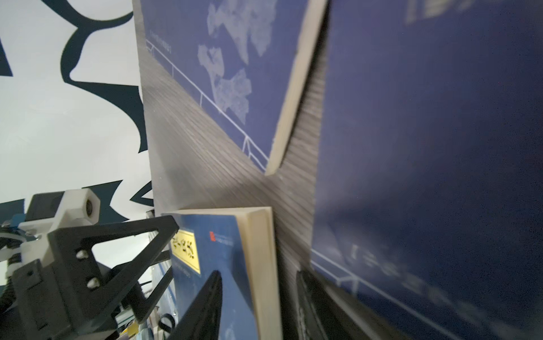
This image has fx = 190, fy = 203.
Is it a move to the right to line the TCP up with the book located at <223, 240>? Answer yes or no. No.
